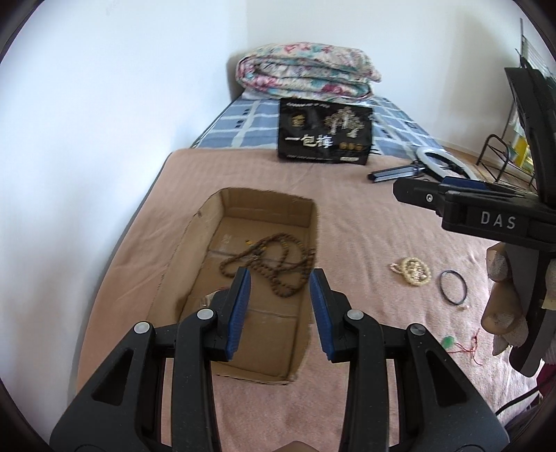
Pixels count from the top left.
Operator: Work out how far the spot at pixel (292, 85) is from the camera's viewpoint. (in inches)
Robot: 36.0
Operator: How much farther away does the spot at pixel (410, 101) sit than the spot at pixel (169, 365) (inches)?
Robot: 42.5
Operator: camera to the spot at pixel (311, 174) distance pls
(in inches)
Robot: 18.8
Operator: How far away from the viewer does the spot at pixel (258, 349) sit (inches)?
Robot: 8.7
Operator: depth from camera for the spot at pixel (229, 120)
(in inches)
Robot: 31.1
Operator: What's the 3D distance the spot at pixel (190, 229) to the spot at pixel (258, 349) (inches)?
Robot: 7.2
